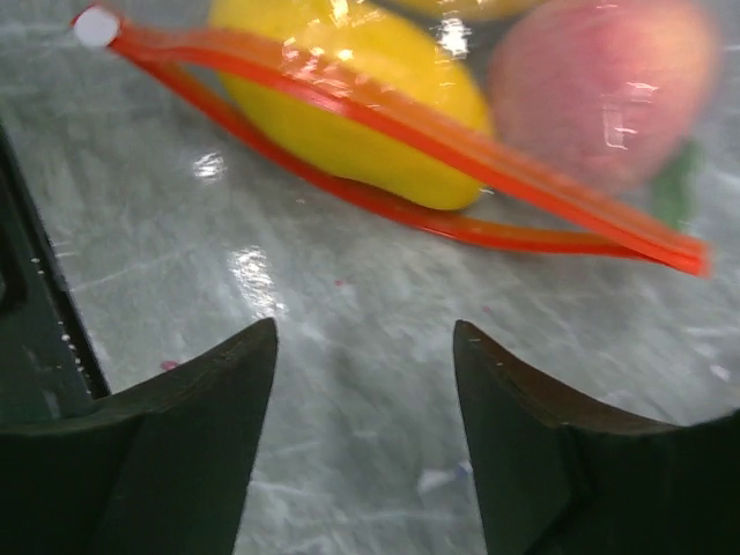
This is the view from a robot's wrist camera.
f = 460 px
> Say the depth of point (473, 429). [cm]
Roughly 11.9 cm.
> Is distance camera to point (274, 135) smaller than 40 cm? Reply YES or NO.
YES
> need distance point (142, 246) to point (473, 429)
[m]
About 0.169 m, straight-line.
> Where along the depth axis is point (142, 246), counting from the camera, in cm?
It's roughly 20.7 cm from the lens.
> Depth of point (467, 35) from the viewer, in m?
0.209 m or so.
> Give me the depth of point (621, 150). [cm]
Roughly 15.9 cm.
